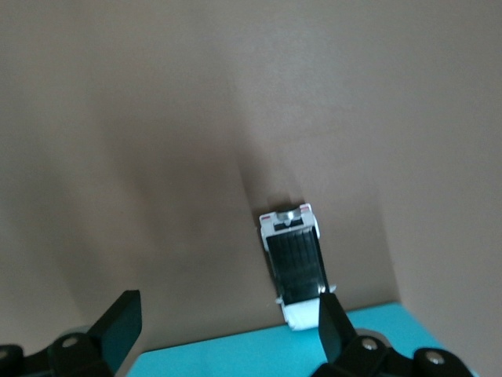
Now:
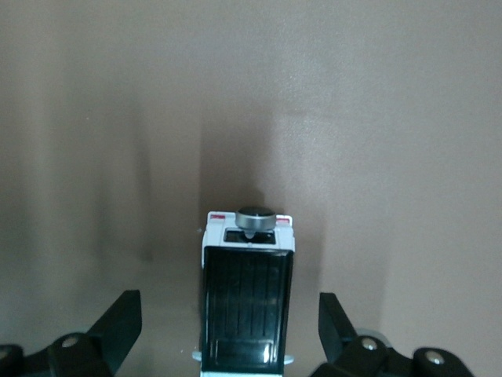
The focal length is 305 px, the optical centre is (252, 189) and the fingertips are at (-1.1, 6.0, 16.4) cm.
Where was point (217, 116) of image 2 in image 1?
[246, 157]
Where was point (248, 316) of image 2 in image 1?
[301, 269]
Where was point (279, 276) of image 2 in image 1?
[311, 242]
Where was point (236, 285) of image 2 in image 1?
[289, 253]
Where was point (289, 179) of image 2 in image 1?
[301, 180]
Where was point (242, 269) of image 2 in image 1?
[290, 243]
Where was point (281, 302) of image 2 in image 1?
[317, 256]
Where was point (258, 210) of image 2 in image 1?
[288, 207]
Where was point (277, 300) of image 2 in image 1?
[314, 255]
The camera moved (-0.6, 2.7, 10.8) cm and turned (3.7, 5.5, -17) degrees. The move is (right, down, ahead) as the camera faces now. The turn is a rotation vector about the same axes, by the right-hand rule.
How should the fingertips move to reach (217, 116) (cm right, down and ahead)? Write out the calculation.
Match in image 1: (246, 157)
Lens distortion: small
With the camera's turn undone = (246, 157) rotated by (-3.7, -5.5, 17) degrees = (224, 172)
Disparity in y = 172 - 116 = 56 px
Pixels from centre = 172 - 189 = -17 px
Depth = (focal length * move down - pixels from centre * move ahead) / disparity = (305 * 2.7 - (-17) * 10.8) / 56 = (823.5 - (-183.6)) / 56 = 1007.1 / 56 = 18.0 cm
Right of the camera = (x - centre x) * depth / focal length = (217 - 252) * 18.0 / 305 = -2.1 cm
Down from the camera = (y - centre y) * depth / focal length = (116 - 189) * 18.0 / 305 = -4.3 cm
From the fingertips = (right, down, depth) - fingertips = (-2.1, -4.3, 18.0) - (-1.1, 6.0, 16.4) = (-1.0, -10.3, 1.6) cm
If I closed now, would that point be between the fingertips? no
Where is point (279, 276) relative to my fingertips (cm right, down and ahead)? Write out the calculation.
Match in image 1: (311, 242)
Lens distortion: small
With the camera's turn undone = (311, 242) rotated by (-3.7, -5.5, 17) degrees = (261, 272)
Disparity in x = 261 - 279 = -18 px
Pixels from centre = 261 - 252 = 9 px
Depth = (focal length * move right - pixels from centre * move ahead) / disparity = (305 * (-0.6) - 9 * 10.8) / (-18) = (-183 - 97.2) / (-18) = -280.2 / (-18) = 15.6 cm
Right of the camera = (x - centre x) * depth / focal length = (279 - 252) * 15.6 / 305 = 1.4 cm
Down from the camera = (y - centre y) * depth / focal length = (276 - 189) * 15.6 / 305 = 4.4 cm
From the fingertips = (right, down, depth) - fingertips = (1.4, 4.4, 15.6) - (-1.1, 6.0, 16.4) = (2.5, -1.6, -0.8) cm
If I closed now, would that point be between the fingertips? maybe
